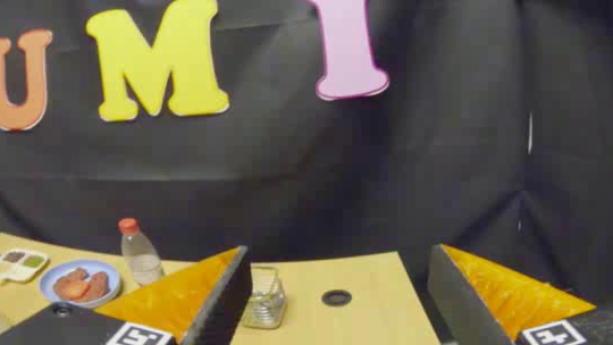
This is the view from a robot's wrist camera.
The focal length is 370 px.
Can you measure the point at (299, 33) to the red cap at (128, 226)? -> About 56.2 cm.
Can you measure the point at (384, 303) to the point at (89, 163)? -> About 78.0 cm.
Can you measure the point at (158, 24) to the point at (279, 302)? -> About 71.1 cm.
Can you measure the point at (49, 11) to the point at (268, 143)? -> About 73.2 cm.
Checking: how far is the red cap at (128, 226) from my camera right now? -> About 55.2 cm.
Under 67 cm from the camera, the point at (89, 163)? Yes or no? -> No.
